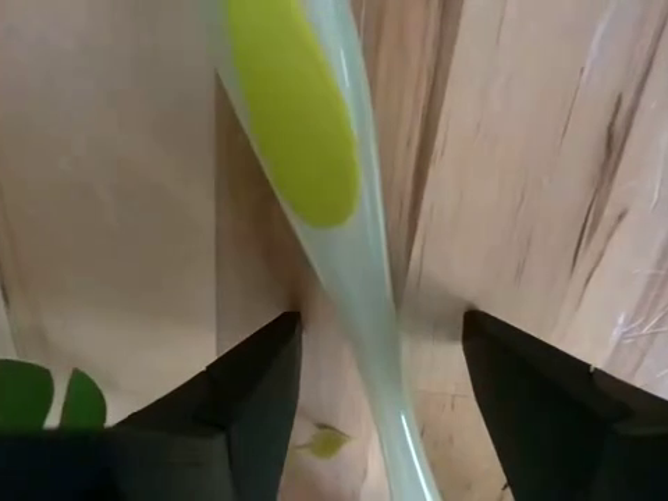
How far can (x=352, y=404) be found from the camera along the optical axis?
114mm

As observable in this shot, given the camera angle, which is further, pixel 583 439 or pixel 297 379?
pixel 297 379

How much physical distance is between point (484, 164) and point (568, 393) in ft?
0.141

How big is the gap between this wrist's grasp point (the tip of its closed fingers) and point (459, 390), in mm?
23

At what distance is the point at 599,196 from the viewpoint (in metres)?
0.087

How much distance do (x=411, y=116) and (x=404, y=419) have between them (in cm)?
7.1

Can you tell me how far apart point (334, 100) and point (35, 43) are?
0.054 meters

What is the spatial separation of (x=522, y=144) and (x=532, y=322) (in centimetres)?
4.1

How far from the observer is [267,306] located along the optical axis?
4.03 inches

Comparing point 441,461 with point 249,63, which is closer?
point 249,63

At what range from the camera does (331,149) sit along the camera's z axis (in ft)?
0.257

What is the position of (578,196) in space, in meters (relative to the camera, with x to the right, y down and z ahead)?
(0.048, -0.011, 0.087)

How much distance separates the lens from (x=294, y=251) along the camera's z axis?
96 mm

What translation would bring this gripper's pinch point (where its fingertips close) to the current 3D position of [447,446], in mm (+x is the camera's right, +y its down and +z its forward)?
(16, 33, 11)

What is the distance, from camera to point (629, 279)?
0.310 feet

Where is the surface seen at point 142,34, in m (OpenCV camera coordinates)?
(-0.033, -0.037, 0.079)

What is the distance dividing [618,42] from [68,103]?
9.8 centimetres

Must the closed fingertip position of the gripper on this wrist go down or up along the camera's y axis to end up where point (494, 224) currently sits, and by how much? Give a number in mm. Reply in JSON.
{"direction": "up", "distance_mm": 24}

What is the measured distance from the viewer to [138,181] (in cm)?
9.1

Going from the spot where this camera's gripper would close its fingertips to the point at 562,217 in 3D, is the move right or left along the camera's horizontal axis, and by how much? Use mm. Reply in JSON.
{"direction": "right", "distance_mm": 32}

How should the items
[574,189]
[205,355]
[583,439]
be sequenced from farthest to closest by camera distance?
[205,355] → [574,189] → [583,439]

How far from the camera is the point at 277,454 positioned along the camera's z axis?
83 millimetres

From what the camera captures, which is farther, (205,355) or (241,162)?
(205,355)

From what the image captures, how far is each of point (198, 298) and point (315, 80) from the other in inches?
2.17

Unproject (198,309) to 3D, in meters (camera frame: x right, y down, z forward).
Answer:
(-0.031, 0.013, 0.103)

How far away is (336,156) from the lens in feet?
0.259

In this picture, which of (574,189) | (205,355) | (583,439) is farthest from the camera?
(205,355)
